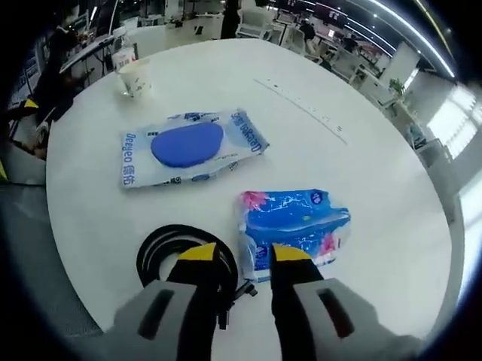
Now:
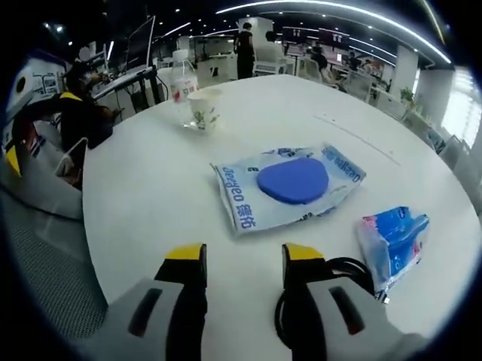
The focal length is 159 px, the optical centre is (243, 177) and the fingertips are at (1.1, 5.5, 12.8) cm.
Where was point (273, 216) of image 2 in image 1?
[150, 177]
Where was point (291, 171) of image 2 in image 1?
[187, 136]
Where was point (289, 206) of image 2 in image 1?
[168, 169]
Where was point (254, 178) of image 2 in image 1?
[150, 142]
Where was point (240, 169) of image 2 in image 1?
[142, 134]
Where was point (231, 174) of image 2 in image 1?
[131, 139]
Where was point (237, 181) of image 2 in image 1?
[133, 145]
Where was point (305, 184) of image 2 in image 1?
[192, 149]
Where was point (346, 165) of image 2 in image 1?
[250, 133]
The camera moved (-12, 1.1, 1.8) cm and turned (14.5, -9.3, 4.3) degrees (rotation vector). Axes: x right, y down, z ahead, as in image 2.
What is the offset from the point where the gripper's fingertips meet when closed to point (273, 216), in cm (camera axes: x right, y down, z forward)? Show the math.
Same point in image 1: (150, 177)
Lens distortion: too large to triangulate
Estimated depth ≈ 17.0 cm
Right of the camera ≈ 3.3 cm
Down from the camera ≈ 4.4 cm
Offset = (right, down, depth) - fingertips = (3.3, 4.4, 17.0) - (1.1, 5.5, 12.8) = (2.2, -1.1, 4.2) cm
Between the fingers? no
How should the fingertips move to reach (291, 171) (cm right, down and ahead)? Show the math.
Same point in image 1: (187, 136)
Lens distortion: too large to triangulate
Estimated depth ≈ 21.6 cm
Right of the camera ≈ 6.7 cm
Down from the camera ≈ -0.7 cm
Offset = (right, down, depth) - fingertips = (6.7, -0.7, 21.6) - (1.1, 5.5, 12.8) = (5.6, -6.2, 8.8) cm
Between the fingers? no
